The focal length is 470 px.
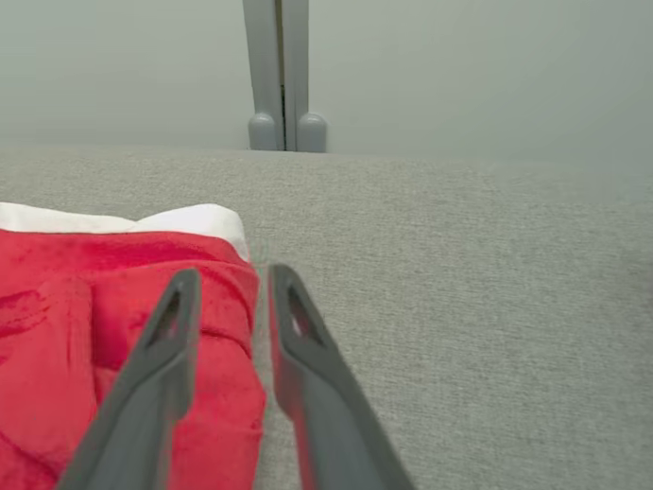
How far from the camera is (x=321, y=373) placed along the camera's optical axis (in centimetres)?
7.6

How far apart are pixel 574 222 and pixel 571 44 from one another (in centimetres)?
34.1

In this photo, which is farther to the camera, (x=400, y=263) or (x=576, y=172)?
(x=576, y=172)

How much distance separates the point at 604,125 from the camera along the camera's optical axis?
62.3 centimetres

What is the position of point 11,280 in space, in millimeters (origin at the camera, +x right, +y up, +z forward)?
(-139, -16, 184)

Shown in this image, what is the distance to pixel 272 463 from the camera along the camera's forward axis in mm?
193

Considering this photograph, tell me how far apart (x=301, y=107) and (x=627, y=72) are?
14.13 inches

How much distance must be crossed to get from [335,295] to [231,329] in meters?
0.073

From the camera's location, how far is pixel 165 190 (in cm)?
32.3

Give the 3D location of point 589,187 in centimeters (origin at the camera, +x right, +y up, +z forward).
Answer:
(16.4, 3.7, 34.0)

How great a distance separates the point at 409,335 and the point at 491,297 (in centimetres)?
5.0

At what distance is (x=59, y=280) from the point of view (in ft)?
0.576

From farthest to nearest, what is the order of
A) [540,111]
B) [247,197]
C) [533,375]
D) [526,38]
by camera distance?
[540,111] → [526,38] → [247,197] → [533,375]

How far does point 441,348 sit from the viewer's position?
0.238 meters

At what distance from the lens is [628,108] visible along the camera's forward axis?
1.988 feet

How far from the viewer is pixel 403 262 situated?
0.276m

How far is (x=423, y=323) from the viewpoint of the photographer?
24.7cm

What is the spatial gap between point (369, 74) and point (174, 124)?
0.286 m

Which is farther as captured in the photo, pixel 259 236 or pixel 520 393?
pixel 259 236

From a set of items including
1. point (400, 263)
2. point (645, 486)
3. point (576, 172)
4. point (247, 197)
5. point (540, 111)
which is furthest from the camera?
point (540, 111)

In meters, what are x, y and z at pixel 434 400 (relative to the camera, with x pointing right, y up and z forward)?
(0.045, -0.068, 0.218)

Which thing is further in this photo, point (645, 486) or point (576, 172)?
point (576, 172)

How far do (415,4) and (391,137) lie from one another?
172 mm
